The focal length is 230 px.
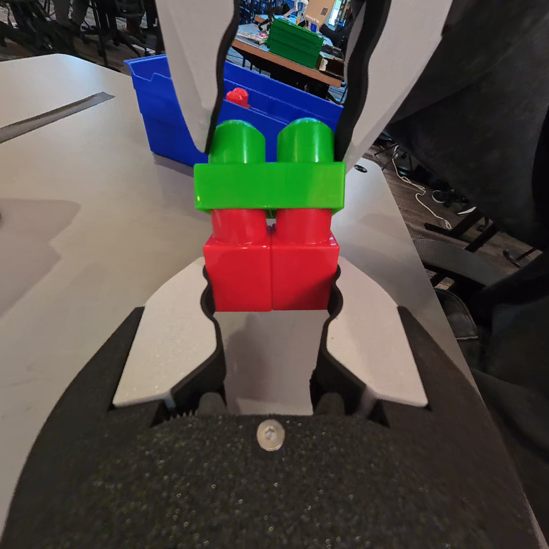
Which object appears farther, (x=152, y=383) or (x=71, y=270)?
(x=71, y=270)

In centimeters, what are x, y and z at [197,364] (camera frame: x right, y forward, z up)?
(-2.3, 6.8, -2.6)

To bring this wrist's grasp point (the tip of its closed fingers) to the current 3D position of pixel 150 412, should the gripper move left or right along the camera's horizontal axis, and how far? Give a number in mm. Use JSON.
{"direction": "left", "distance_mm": 29}

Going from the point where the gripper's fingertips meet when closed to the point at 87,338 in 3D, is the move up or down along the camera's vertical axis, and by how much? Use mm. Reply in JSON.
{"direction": "down", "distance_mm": 57}

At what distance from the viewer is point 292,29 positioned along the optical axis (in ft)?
3.930

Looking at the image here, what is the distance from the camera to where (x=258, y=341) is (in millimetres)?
205

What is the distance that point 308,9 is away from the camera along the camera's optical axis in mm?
1820

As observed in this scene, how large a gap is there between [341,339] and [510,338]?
0.383 meters

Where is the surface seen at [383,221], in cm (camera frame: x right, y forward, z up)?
(19.3, 40.7, 9.4)

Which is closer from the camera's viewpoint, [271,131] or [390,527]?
[390,527]

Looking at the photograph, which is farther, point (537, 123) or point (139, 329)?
point (537, 123)

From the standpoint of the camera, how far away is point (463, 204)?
8.334ft

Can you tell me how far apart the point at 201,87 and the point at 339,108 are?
1.439 feet

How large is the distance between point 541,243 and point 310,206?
1.263 feet

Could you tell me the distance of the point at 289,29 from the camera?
120.0 cm

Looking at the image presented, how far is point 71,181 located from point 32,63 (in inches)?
15.22

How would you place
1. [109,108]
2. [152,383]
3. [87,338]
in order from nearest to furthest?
[152,383] → [87,338] → [109,108]

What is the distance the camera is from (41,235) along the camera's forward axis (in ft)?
0.702

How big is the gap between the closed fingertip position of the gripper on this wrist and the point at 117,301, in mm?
144

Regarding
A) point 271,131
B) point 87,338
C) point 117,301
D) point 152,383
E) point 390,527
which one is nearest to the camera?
point 390,527

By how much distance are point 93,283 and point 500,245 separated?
301.8 centimetres

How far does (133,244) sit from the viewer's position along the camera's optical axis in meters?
0.235

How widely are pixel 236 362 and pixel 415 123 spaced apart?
291 millimetres

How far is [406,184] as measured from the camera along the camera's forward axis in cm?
253.6

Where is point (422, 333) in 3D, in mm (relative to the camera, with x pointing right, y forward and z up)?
(50, 77, -20)

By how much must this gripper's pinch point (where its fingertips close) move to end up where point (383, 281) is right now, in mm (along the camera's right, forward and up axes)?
(145, 161, -18)

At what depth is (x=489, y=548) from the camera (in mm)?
36
